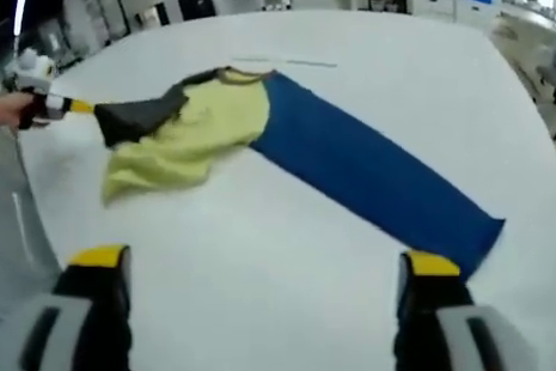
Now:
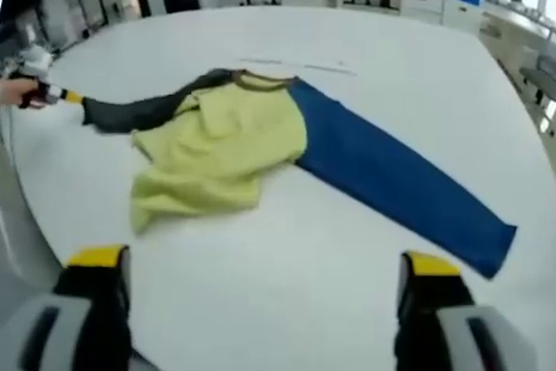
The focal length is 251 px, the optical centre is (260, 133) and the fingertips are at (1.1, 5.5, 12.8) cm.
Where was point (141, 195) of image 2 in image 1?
[112, 171]
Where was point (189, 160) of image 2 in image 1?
[156, 144]
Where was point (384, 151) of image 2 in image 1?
[347, 136]
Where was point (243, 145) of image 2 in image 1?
[206, 130]
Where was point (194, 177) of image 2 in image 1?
[152, 154]
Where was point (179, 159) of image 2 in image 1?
[150, 143]
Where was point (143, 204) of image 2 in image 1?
[112, 177]
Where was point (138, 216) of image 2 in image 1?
[107, 188]
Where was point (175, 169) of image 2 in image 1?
[142, 149]
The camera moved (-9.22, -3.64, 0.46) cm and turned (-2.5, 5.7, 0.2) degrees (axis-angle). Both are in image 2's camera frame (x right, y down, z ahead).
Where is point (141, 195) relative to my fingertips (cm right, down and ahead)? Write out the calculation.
Same point in image 1: (112, 171)
Lens distortion: too large to triangulate
Estimated depth ≈ 28.6 cm
Right of the camera ≈ -15.1 cm
Down from the camera ≈ 7.8 cm
From the fingertips = (right, down, depth) - fingertips = (-15.1, 7.8, 28.6) - (1.1, 5.5, 12.8) = (-16.2, 2.3, 15.8) cm
Between the fingers? no
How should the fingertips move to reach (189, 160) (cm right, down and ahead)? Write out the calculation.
Same point in image 1: (156, 144)
Lens distortion: small
Without the rotation = (156, 144) rotated by (2.5, -5.7, -0.2) degrees = (126, 134)
Shift in x = 126 - 189 = -63 px
Pixels from centre = 126 - 260 = -134 px
Depth = (focal length × move right - pixels from centre × move ahead) / shift = (251 × (-9.22) - (-134) × 0.46) / (-63) = (-2314.22 - (-61.64)) / (-63) = -2252.58 / (-63) = 35.8 cm
Right of the camera ≈ -10.4 cm
Down from the camera ≈ 4.0 cm
From the fingertips = (right, down, depth) - fingertips = (-10.4, 4.0, 35.8) - (1.1, 5.5, 12.8) = (-11.5, -1.5, 23.0) cm
Between the fingers? no
